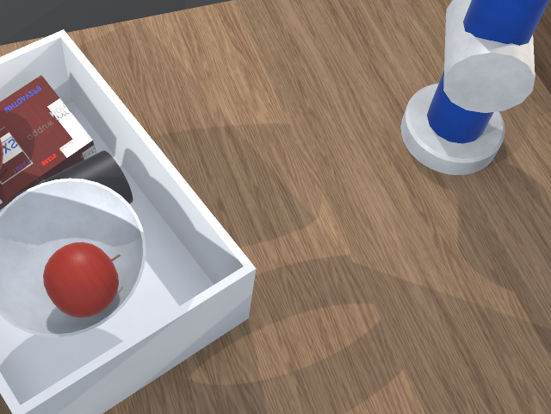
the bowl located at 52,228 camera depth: 32.8 inches.
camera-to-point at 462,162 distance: 39.5 inches.
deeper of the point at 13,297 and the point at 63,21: The point at 63,21.
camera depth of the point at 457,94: 36.1 inches.
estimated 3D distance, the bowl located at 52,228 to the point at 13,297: 3.2 inches.
